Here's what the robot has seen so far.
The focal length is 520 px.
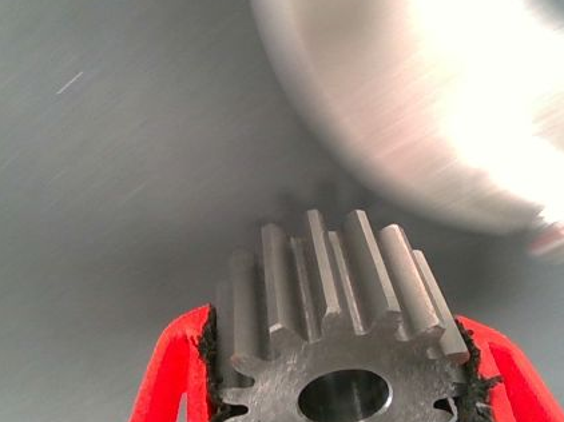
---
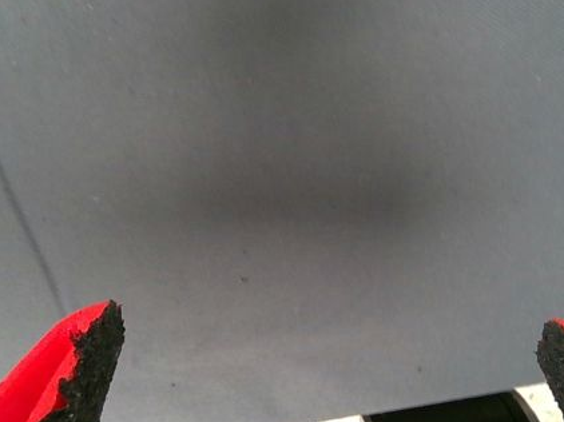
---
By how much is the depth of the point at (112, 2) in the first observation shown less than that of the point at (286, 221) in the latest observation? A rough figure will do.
94 millimeters
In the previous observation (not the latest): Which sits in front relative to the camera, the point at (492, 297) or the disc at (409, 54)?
The disc at (409, 54)
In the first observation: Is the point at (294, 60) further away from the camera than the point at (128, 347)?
No
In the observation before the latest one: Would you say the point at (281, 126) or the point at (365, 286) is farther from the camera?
The point at (281, 126)
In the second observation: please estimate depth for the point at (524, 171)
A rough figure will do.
About 187 millimeters
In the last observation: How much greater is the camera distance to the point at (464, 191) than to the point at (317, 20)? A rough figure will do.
About 36 millimeters
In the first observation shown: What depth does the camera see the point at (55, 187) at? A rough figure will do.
About 110 millimeters
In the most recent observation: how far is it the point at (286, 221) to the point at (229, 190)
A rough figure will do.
About 24 millimeters
